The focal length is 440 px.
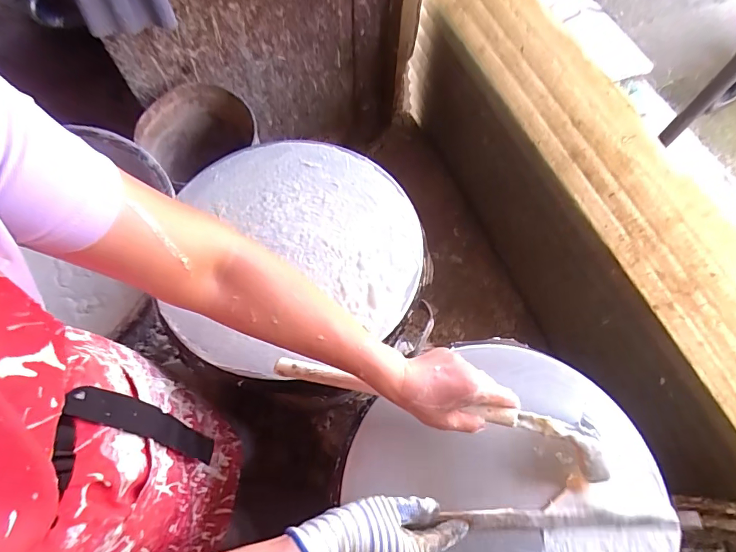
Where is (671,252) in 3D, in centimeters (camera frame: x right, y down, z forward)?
(61.5, -4.7, 88.8)

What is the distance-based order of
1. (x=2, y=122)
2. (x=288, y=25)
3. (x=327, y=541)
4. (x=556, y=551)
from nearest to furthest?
1. (x=2, y=122)
2. (x=327, y=541)
3. (x=556, y=551)
4. (x=288, y=25)

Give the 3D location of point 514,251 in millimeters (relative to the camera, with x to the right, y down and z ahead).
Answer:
(513, -87, 1527)

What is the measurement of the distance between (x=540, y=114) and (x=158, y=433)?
44.29 inches

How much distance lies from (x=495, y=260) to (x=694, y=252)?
71.3 centimetres

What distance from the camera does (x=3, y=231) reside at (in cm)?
23.7

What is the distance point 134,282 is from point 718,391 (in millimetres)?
1061

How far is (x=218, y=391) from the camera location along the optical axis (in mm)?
1156

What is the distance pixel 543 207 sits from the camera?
132.8 centimetres

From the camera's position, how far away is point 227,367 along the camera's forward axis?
557 mm

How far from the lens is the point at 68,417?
377mm

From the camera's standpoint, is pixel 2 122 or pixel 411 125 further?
pixel 411 125

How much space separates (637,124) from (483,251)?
73.0 centimetres

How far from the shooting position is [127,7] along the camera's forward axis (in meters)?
1.04

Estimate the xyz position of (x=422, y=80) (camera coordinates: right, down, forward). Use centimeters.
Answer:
(25.3, -90.2, 201.3)

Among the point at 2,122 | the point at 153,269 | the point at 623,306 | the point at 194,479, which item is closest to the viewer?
the point at 2,122

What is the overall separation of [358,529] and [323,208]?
42.0cm

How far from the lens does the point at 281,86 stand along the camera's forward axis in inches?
62.46

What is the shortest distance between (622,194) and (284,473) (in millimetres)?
1082

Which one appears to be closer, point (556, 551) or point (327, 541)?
point (327, 541)

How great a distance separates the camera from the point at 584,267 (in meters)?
1.18

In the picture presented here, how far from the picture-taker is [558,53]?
1031 millimetres

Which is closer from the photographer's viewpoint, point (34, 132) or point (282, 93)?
point (34, 132)
